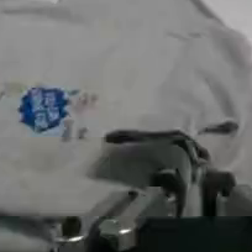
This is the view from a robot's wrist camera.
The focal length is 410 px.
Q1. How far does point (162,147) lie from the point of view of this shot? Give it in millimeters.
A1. The camera is 253 mm from point (162,147).

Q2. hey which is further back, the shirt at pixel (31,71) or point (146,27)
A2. My answer is point (146,27).

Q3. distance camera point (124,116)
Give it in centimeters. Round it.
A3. The depth is 30 cm.

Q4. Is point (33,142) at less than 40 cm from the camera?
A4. Yes.

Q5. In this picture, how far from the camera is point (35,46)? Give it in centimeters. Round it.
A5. About 39 cm from the camera.

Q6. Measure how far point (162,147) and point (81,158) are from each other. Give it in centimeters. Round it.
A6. About 5 cm apart.

